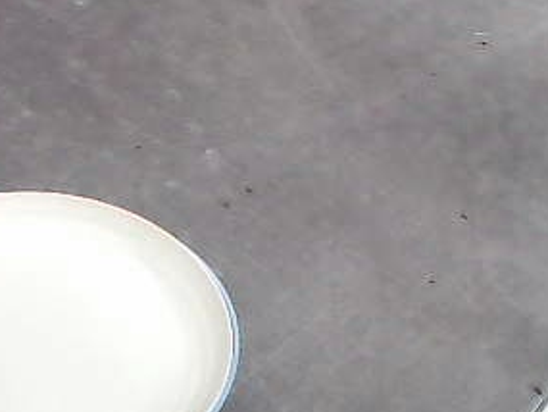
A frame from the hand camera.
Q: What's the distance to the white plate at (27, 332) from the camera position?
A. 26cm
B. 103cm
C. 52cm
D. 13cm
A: C. 52cm
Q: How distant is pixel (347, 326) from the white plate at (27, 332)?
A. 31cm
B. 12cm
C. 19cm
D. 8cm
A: C. 19cm
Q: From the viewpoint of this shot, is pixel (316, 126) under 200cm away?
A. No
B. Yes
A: B. Yes
